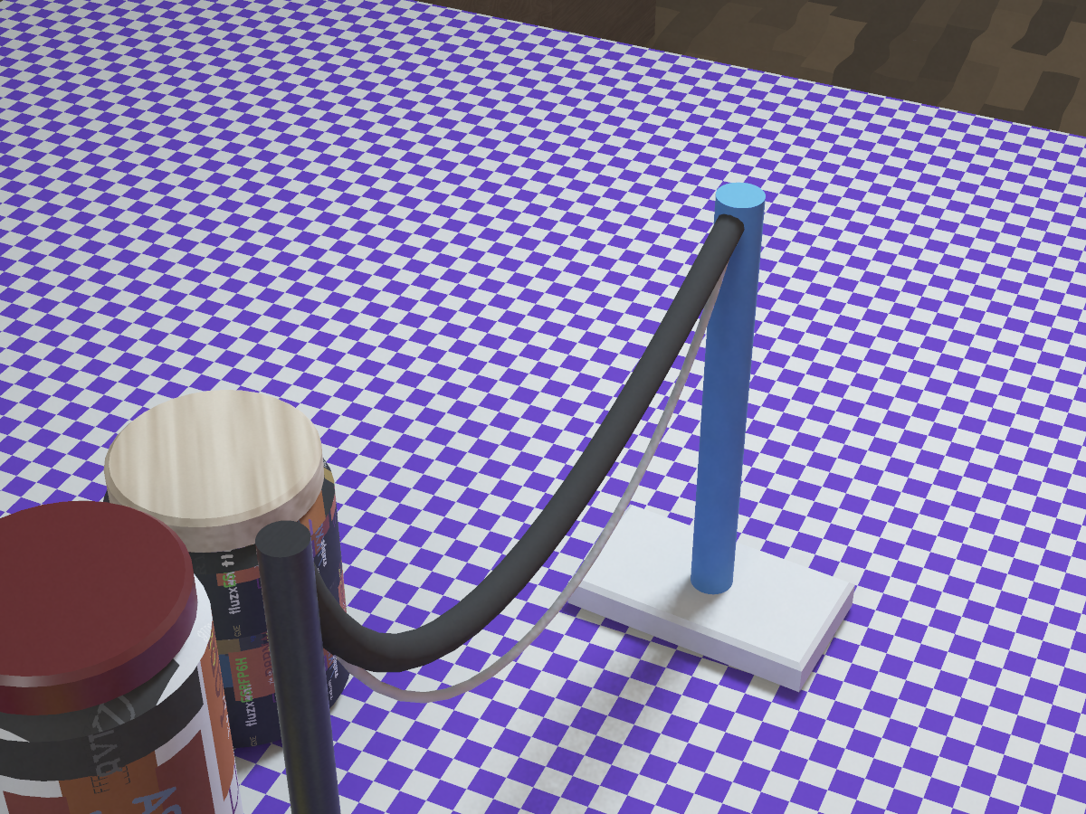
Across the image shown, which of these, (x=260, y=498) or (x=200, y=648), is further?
(x=260, y=498)

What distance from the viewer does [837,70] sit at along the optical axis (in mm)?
2605

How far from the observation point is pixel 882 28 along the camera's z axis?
8.893ft

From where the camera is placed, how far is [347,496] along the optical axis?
771 millimetres

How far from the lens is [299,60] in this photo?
3.585 feet

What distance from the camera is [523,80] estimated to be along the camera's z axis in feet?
3.52

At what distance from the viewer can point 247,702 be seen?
63.8 centimetres

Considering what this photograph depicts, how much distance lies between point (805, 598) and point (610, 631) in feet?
0.25

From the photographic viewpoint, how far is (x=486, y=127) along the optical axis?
102.6 centimetres

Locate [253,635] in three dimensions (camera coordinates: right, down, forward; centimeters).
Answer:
(-9.9, 7.8, 62.0)

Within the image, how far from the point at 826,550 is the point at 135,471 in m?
0.29

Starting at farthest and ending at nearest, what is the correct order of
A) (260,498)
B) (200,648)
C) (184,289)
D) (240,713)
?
(184,289) → (240,713) → (260,498) → (200,648)

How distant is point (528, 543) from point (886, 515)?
27.6cm

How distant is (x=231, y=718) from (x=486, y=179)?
41.9 centimetres

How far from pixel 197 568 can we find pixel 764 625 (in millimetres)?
220

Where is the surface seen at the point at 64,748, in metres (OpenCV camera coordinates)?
(-0.131, 0.094, 0.495)

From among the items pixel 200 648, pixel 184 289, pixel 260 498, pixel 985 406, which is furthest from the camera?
pixel 184 289

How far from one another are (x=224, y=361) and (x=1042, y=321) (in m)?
0.39

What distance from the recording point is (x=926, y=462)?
31.05 inches

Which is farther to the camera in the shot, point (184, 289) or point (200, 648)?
point (184, 289)

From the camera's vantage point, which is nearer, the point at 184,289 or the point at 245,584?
the point at 245,584

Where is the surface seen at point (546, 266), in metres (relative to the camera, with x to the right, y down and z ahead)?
(0.002, -0.071, 0.913)

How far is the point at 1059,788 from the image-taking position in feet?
2.11
